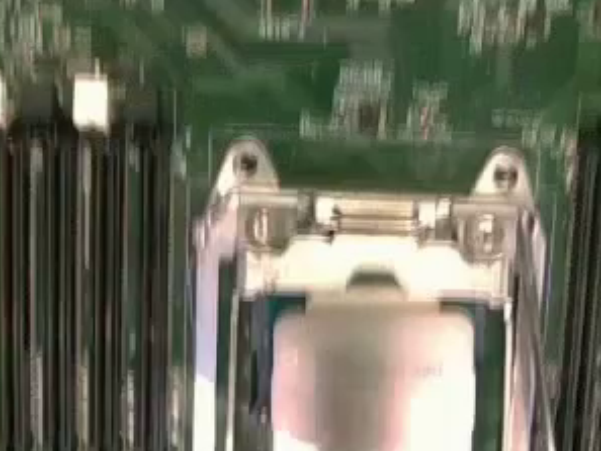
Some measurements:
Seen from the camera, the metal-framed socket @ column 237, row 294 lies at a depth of 18.7 cm.
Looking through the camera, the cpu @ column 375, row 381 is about 18.9 cm away.
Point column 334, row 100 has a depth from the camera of 18.1 cm.
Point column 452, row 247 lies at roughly 18.6 cm from the camera.
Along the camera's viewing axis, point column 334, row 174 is 18.4 cm out.
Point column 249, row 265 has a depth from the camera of 18.6 cm.
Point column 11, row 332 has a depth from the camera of 18.8 cm.
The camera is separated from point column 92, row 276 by 18.6 cm.
